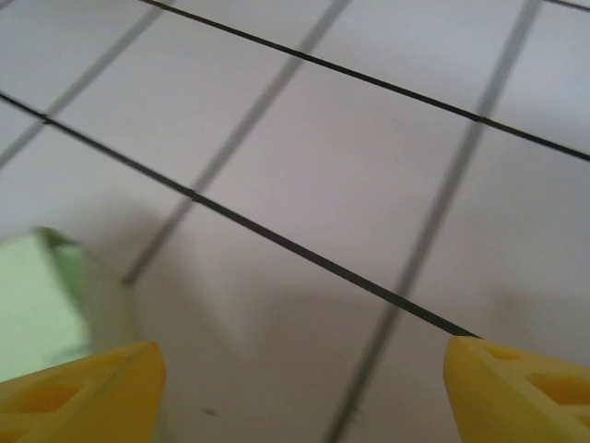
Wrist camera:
point <401, 78> to the box at <41, 295> dist: 183 mm
estimated depth of the box at <41, 295>: 112 mm
depth of point <265, 198>: 164 mm
true distance point <462, 281> to point <221, 141>: 125 mm
point <326, 272> observed depth: 148 mm
more distant: point <401, 78> or point <210, 257>: point <401, 78>
viewer distance to point <462, 281>: 143 mm
